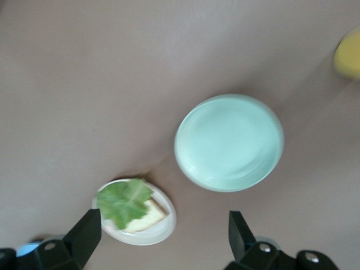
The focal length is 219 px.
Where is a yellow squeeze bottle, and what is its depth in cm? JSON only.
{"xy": [349, 54], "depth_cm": 32.4}
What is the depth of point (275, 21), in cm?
34.7
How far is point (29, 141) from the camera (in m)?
0.507
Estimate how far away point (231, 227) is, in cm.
14.2
